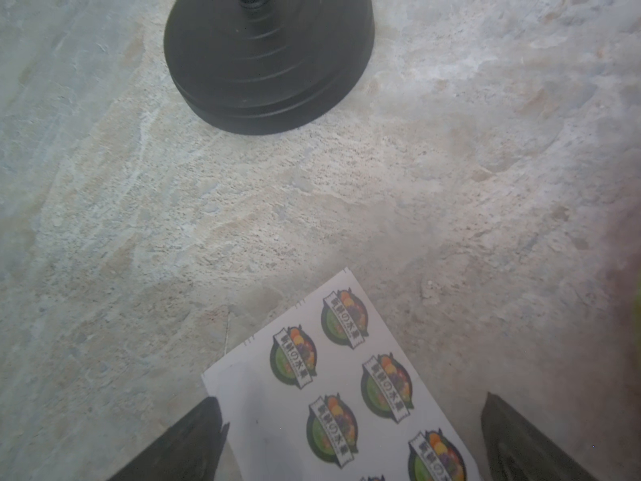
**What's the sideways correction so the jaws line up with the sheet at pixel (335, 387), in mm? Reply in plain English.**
My estimate is 6 mm left.

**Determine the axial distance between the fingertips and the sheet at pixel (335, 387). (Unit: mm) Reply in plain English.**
8 mm in the pointing direction.

